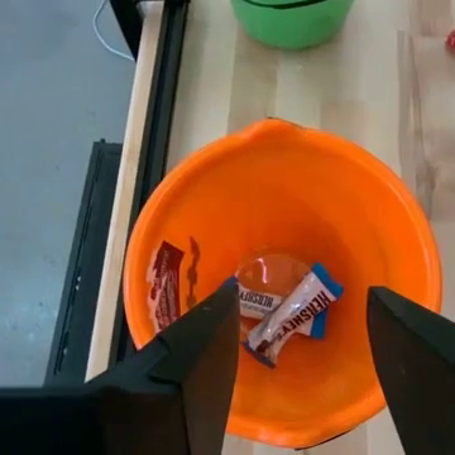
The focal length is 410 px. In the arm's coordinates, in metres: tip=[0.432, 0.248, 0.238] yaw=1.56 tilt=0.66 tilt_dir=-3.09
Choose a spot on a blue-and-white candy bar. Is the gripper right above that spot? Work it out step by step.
Blue-and-white candy bar: pixel (292, 314)
Where the gripper would land: (296, 341)
Gap right in the picture ≈ -0.003 m
Gap up in the picture ≈ 0.018 m
Picture right, in the arm's axes = (cos(yaw), sin(yaw)) = (cos(1.56), sin(1.56)) = (0.011, 1.000)
Picture up, in the arm's axes = (-sin(yaw), cos(yaw)) = (-1.000, 0.011)
Move = gap right × picture right + gap up × picture up = -0.003 × (0.011, 1.000) + 0.018 × (-1.000, 0.011) = (-0.018, -0.003) m
Goal = tip + move = (0.432, 0.248) + (-0.018, -0.003) = (0.414, 0.245) m
Length of the move = √((-0.018)² + (-0.003)²) = 0.018 m
Lined up (within 0.02 m)? 0.018 < 0.02, so yes
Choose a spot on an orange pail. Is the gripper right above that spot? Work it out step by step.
Orange pail: pixel (240, 190)
Where the gripper would land: (296, 341)
Gap right in the picture ≈ -0.036 m
Gap up in the picture ≈ 0.095 m
Picture right, in the arm's axes = (cos(yaw), sin(yaw)) = (cos(1.56), sin(1.56)) = (0.011, 1.000)
Picture up, in the arm's axes = (-sin(yaw), cos(yaw)) = (-1.000, 0.011)
Move = gap right × picture right + gap up × picture up = -0.036 × (0.011, 1.000) + 0.095 × (-1.000, 0.011) = (-0.095, -0.035) m
Goal = tip + move = (0.432, 0.248) + (-0.095, -0.035) = (0.337, 0.213) m
Length of the move = √((-0.095)² + (-0.035)²) = 0.101 m
Lined up (within 0.02 m)? 0.101 ≥ 0.02, so no
